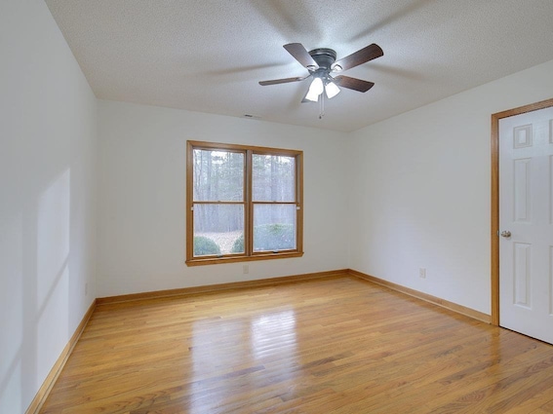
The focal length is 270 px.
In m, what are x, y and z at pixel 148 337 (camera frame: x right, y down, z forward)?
(-1.22, 1.25, 2.53)

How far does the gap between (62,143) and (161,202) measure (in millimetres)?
1665

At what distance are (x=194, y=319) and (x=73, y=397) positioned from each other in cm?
130

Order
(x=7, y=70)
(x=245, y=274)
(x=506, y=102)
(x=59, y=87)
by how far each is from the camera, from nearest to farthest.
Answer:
1. (x=7, y=70)
2. (x=59, y=87)
3. (x=506, y=102)
4. (x=245, y=274)

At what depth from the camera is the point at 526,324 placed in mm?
2731

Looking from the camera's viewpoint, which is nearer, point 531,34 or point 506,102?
point 531,34

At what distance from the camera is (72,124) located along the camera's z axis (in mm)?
2293

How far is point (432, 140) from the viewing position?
3.63m

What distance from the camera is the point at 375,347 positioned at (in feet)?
8.02

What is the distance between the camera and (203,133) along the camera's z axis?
3.87 metres

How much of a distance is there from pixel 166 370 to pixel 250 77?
279cm

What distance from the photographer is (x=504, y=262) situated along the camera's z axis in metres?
2.91

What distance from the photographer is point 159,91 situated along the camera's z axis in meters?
3.10

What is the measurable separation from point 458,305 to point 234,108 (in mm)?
3750

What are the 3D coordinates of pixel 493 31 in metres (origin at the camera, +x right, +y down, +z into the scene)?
(1.64, -1.34, 2.13)

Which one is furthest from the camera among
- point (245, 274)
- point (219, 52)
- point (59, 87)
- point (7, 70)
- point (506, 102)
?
point (245, 274)

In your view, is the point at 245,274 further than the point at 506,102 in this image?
Yes

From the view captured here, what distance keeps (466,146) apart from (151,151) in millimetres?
3920

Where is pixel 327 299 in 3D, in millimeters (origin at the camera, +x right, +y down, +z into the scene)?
(671, 1242, 3654)

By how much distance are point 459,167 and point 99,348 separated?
4.24 metres

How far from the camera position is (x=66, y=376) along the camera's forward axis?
75.2 inches

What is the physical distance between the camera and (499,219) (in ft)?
9.69

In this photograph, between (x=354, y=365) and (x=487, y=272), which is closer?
(x=354, y=365)
